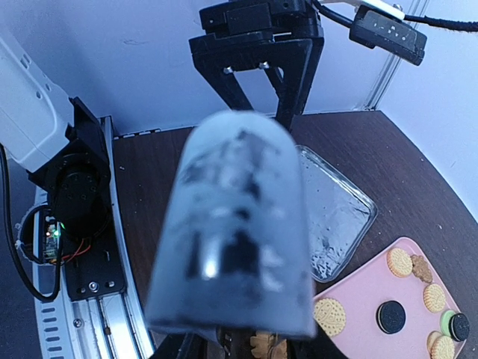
Please determine the vector pointing from the gripper's fingertips to the round tan cookie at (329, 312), with components in cm along the camera axes (x right, y down, z forward).
9.9, 10.1, 16.1
